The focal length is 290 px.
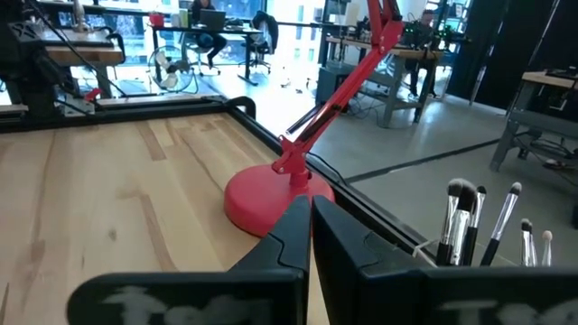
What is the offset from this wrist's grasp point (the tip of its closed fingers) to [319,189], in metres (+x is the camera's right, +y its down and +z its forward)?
(0.032, 0.021, 0.287)

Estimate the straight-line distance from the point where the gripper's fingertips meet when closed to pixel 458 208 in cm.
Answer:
19.1

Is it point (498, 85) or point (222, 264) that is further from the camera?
point (498, 85)

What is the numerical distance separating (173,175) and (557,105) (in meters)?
2.843

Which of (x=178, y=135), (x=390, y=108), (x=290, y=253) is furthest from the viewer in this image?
(x=390, y=108)

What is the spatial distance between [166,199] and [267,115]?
2.885 meters

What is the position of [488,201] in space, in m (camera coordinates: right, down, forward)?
(1.411, 0.297, 2.046)

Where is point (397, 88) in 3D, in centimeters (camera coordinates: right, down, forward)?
(120.5, -78.1, 319.6)

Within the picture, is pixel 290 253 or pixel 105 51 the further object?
pixel 105 51

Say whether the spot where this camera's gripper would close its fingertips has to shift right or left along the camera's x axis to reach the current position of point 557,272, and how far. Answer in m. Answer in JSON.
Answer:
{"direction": "right", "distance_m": 0.023}

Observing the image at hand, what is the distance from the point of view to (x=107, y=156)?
1.573 feet

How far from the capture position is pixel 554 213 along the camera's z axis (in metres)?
1.957

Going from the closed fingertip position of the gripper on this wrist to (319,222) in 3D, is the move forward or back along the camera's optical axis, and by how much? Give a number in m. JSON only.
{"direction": "back", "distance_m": 0.021}

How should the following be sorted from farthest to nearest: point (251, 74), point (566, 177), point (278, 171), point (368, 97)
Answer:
point (251, 74) > point (368, 97) > point (566, 177) > point (278, 171)

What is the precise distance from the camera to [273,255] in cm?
6.3

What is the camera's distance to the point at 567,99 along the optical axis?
2080 millimetres

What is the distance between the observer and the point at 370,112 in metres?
3.625

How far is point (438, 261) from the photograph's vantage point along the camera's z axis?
242mm

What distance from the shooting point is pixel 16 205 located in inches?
13.91

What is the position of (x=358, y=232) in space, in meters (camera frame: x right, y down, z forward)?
(0.018, 0.019, 0.075)

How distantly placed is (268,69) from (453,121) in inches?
117.42

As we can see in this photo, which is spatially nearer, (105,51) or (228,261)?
(228,261)

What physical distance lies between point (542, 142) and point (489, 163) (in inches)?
16.97

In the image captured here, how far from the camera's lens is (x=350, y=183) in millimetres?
2152

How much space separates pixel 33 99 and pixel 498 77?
491.6 centimetres

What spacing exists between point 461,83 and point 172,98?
189.15 inches

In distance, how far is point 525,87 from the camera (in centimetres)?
232.1
